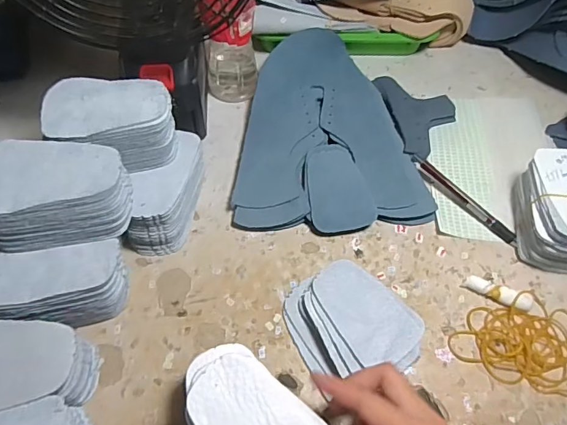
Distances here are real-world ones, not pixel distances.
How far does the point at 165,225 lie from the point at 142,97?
0.365ft

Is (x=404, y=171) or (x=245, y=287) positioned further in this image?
(x=404, y=171)

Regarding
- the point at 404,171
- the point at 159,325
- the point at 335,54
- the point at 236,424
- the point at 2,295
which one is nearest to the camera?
the point at 236,424

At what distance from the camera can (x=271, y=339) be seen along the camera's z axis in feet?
1.306

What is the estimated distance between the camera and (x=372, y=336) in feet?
1.231

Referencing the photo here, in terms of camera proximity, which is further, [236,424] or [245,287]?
[245,287]

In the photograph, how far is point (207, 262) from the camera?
17.09 inches

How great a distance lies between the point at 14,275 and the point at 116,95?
158mm

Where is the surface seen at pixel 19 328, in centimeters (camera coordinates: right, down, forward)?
(-18.5, 8.0, 34.2)

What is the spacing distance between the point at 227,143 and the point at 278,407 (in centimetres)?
28.9

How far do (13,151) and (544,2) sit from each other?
1.912 ft

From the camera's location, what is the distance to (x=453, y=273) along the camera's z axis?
0.431 m

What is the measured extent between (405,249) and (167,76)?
0.283m

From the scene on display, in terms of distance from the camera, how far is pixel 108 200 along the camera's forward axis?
34.4 centimetres

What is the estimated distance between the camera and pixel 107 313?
1.270 ft

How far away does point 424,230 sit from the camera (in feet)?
1.496

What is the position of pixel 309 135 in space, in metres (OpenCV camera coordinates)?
(0.030, -0.087, 0.499)

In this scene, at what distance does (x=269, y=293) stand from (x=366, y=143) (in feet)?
0.644

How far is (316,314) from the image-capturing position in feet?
1.275

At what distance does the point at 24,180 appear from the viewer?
0.338 metres

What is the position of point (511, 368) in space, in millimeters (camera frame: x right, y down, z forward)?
(195, 131, 386)

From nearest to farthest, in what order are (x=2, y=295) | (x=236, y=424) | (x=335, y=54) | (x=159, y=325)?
(x=236, y=424), (x=2, y=295), (x=159, y=325), (x=335, y=54)

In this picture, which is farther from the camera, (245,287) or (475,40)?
(475,40)
